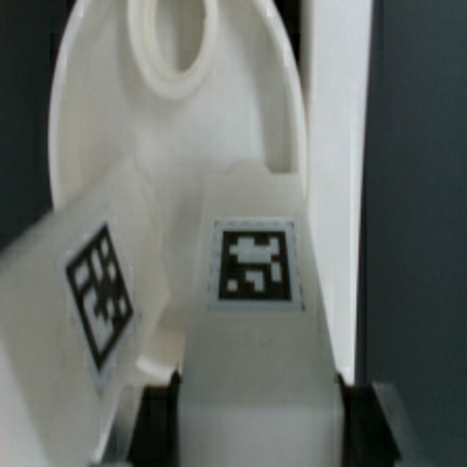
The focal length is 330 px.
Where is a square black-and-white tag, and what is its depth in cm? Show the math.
Location: (253, 263)
Endpoints: (211, 264), (297, 264)
Size in the image = 297 - 211 = 86 px
True size ≈ 2.3 cm
Depth = focal length * true size / size in the image = 330 * 2.3 / 86 = 8.8 cm
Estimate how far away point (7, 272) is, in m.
0.082
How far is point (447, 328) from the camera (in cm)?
17.0
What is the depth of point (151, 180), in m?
0.152
